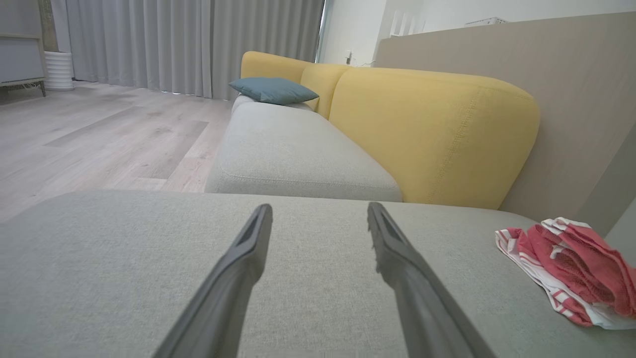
Prompt: What distance separates the spot at pixel 471,250 from the camera? In centimeters, please.
Response: 39.1

Prompt: What is the distance between the camera and the blue pillow? In centimeters, please.
Response: 160.5

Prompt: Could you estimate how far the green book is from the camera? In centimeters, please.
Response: not found

